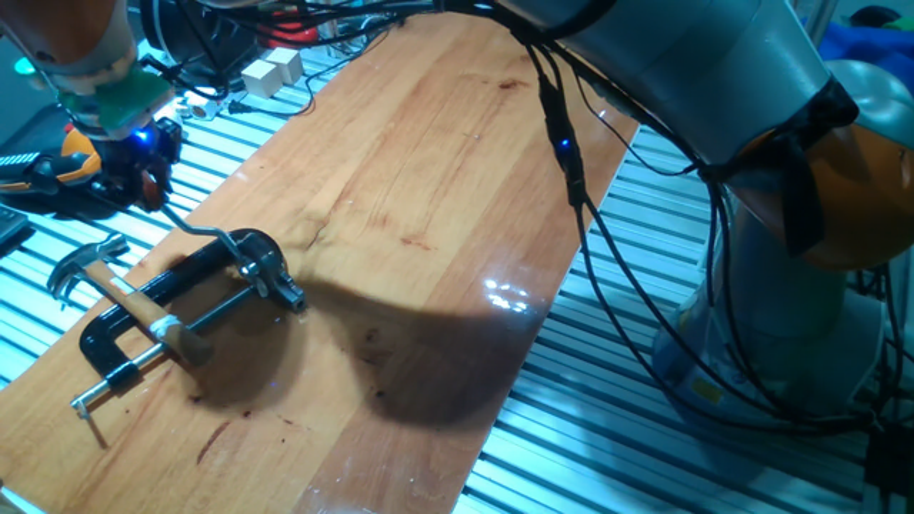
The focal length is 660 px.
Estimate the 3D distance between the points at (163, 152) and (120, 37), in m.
0.25
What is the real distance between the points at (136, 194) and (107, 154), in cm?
9.0
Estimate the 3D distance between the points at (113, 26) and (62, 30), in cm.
5.0
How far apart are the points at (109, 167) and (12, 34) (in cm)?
21.5
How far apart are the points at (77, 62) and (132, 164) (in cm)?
19.1
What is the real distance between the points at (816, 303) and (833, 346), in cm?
5.2
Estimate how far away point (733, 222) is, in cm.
68.7
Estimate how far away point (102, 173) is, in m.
0.77
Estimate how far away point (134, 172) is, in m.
0.80
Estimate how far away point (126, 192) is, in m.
0.82
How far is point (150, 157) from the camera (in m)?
0.81
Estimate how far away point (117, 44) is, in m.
0.63
